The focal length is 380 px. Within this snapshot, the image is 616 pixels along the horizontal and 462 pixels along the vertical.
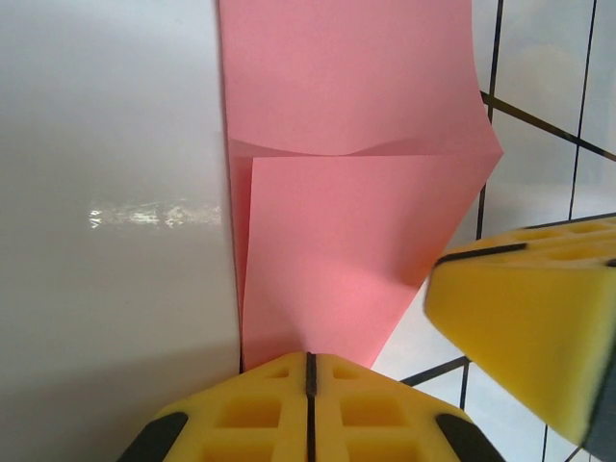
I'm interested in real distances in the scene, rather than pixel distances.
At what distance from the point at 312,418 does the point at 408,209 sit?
2.69 inches

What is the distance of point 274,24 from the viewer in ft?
0.27

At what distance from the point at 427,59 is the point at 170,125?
0.08 metres

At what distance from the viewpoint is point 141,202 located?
6.9cm

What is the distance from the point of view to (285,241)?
88 mm

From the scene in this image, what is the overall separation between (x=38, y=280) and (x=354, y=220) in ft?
0.23

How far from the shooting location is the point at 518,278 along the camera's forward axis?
7.7cm

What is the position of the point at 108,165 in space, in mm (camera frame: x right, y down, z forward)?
(-34, -12, 65)

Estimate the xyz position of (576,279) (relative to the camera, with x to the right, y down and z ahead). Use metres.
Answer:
(0.049, 0.009, 0.069)

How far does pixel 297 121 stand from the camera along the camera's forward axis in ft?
0.29

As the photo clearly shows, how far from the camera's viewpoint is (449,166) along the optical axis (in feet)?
0.42

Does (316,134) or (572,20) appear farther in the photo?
(572,20)

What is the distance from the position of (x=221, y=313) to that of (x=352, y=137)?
0.178ft

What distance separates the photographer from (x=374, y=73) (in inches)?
4.02

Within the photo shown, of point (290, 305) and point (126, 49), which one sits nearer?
point (126, 49)

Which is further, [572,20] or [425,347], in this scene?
[572,20]

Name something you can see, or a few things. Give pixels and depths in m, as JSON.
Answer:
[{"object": "sheet", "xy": [356, 249], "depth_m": 0.103}]

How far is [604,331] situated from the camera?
0.07m
